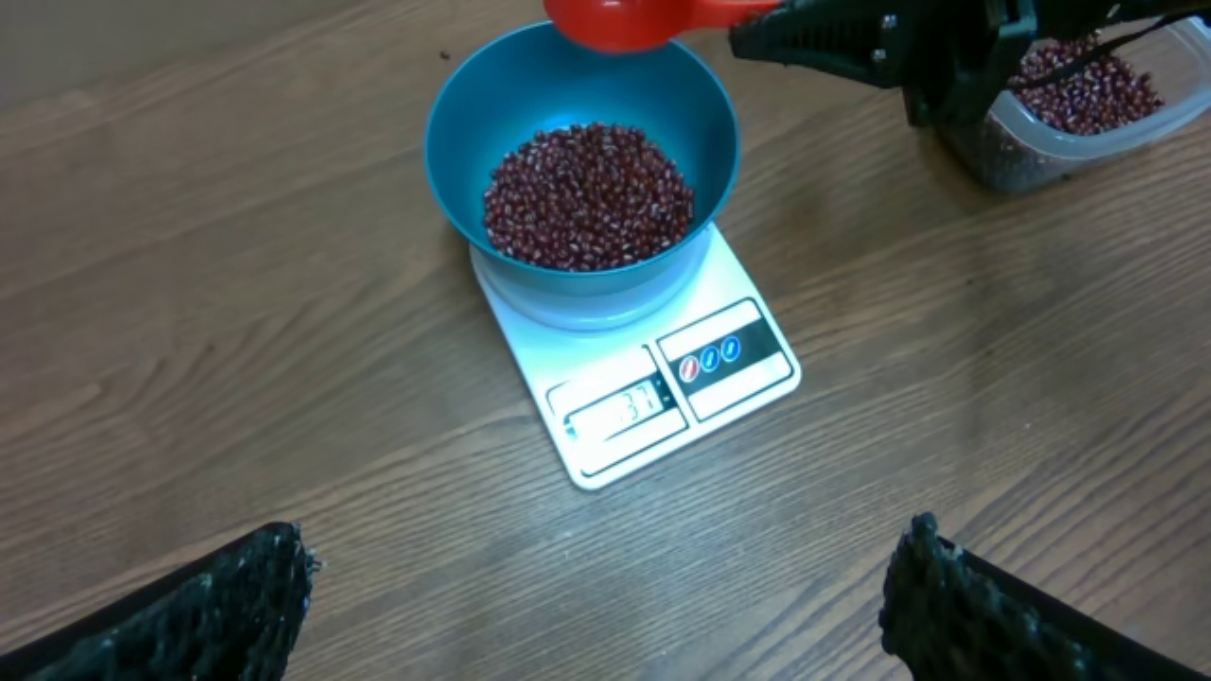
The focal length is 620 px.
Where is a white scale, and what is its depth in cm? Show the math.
Location: (653, 360)
Edges: (523, 374), (742, 270)
Span in pixels = √((742 − 523)² + (374 − 270)²) = 242 px
Physical span ≈ 15.0 cm
Depth = focal length × physical span / span in pixels = 620 × 15.0 / 242 = 38.4 cm
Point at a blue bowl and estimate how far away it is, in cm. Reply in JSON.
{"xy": [536, 84], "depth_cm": 37.7}
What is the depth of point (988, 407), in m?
0.378
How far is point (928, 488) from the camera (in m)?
0.360
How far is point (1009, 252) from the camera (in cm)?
41.8
